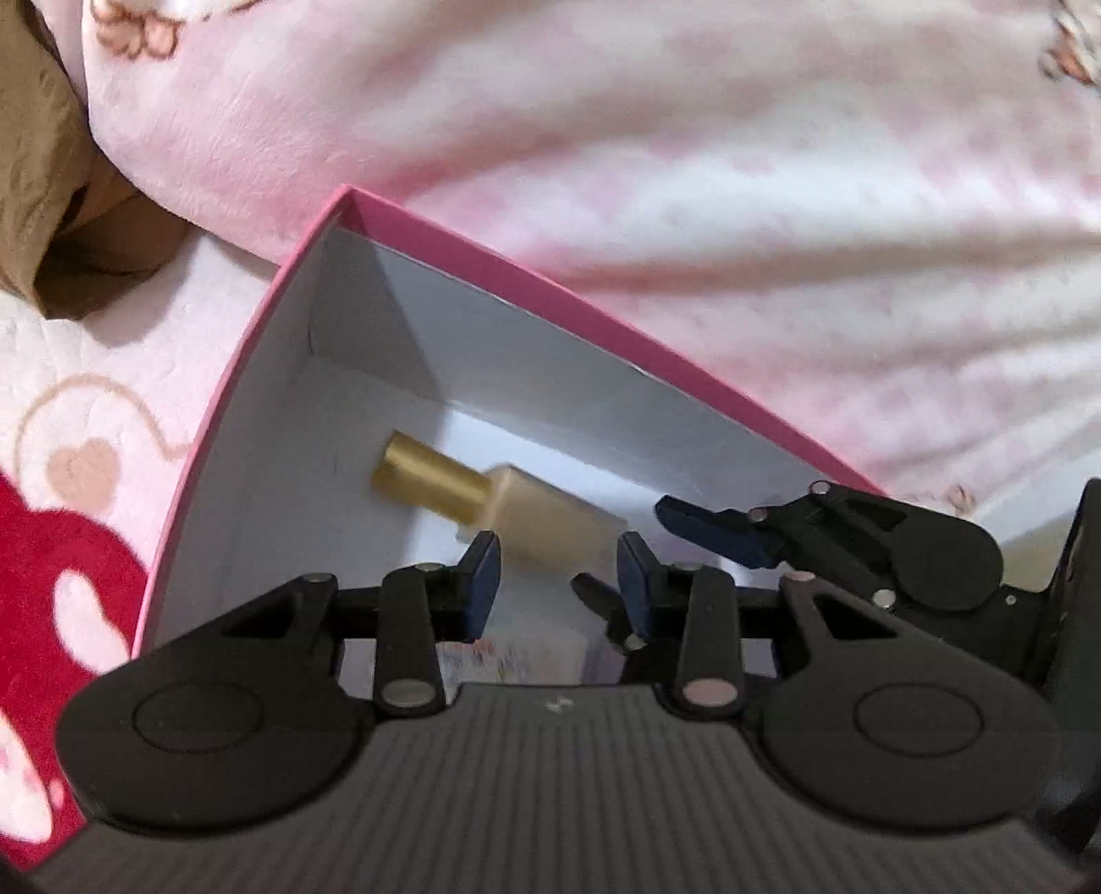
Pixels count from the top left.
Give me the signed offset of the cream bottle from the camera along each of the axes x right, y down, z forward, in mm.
(-5, 38, 201)
